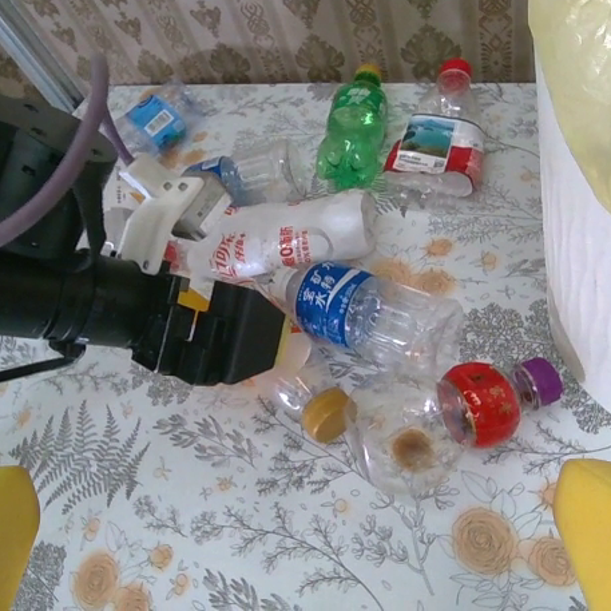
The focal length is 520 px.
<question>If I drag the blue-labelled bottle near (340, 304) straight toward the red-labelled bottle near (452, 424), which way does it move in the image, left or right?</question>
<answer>right</answer>
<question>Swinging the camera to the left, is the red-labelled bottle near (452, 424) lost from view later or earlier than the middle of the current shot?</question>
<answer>earlier</answer>
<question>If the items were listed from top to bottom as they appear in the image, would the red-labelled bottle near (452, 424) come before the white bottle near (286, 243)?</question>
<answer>no</answer>
